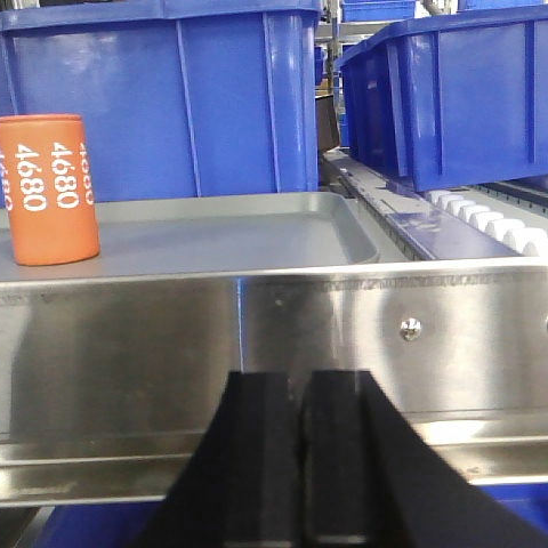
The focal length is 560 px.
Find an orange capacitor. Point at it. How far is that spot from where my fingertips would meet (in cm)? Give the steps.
Where the fingertips would meet: pixel (293, 396), depth ≈ 12.0 cm
Orange capacitor: pixel (45, 188), depth ≈ 31.7 cm
Ahead = object depth - fingertip depth = 31.7 - 12.0 = 19.7 cm
Right of the fingertips ≈ -13.9 cm
Down from the fingertips ≈ -6.8 cm
Distance = sqrt(ahead^2 + right^2 + down^2) = sqrt(19.7^2 + (-13.9)^2 + (-6.8)^2) = 25.1 cm
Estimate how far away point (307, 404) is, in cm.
9.9
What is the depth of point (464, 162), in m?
0.622
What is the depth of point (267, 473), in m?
0.083
